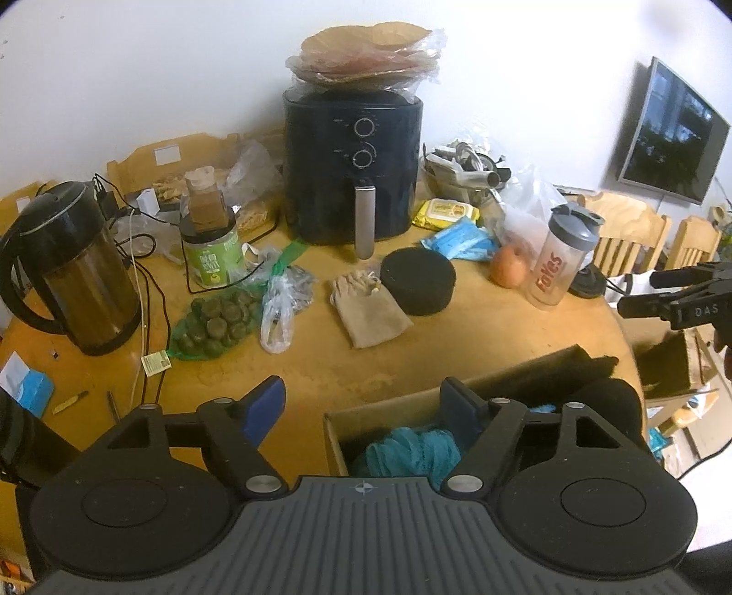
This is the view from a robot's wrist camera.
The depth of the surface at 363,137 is 0.475m.
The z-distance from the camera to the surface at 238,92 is 0.678m.
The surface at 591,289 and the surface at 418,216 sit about 0.392m from each other.
